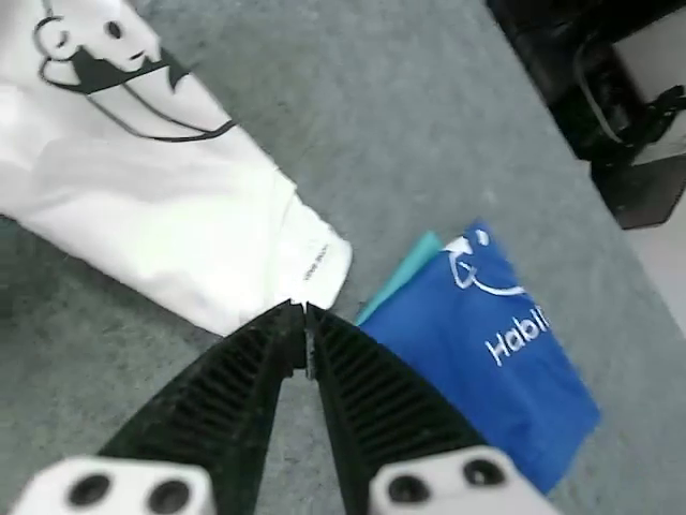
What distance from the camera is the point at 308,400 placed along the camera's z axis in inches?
12.32

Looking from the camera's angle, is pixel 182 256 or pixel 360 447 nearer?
pixel 360 447

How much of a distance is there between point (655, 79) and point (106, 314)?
1.29 metres

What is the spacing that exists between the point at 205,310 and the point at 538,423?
240 millimetres

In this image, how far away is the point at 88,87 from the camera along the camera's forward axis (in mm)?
281

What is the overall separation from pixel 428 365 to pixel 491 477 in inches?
9.36

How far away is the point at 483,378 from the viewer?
33.1 centimetres

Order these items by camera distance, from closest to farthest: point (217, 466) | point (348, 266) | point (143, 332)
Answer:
point (217, 466) → point (143, 332) → point (348, 266)

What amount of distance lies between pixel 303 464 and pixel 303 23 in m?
0.30

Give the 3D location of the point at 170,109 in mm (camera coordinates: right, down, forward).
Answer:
(-101, -85, 296)

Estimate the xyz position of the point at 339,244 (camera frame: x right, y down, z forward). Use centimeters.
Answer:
(0.2, -0.4, 32.4)

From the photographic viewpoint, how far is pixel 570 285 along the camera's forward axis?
0.42 m

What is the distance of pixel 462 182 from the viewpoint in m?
0.39

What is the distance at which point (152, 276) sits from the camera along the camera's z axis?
28.2 centimetres

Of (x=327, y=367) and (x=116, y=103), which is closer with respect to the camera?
(x=327, y=367)

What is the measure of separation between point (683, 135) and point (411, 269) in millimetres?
1043

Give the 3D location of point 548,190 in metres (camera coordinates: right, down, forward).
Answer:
(0.182, -0.052, 0.421)

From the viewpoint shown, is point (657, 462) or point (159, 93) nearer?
point (159, 93)

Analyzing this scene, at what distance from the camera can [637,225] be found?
96.8cm

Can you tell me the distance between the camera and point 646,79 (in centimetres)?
113.6

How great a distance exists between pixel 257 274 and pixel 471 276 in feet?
0.49

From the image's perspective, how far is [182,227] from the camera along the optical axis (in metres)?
0.29

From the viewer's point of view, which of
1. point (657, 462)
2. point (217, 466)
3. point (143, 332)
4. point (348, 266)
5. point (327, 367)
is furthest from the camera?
point (657, 462)
